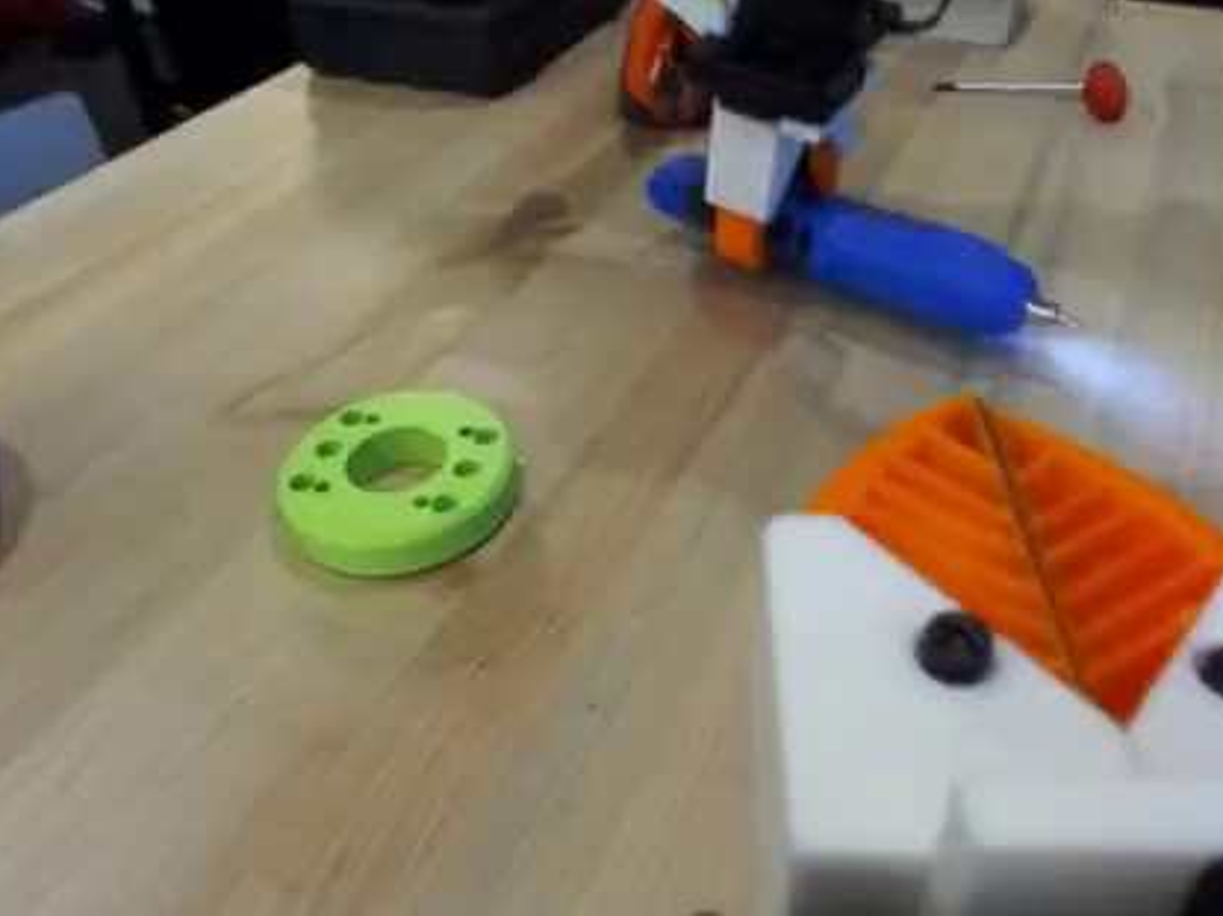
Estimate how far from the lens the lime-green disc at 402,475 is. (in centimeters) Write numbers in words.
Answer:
forty-two centimetres
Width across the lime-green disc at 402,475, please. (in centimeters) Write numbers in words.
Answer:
nine centimetres
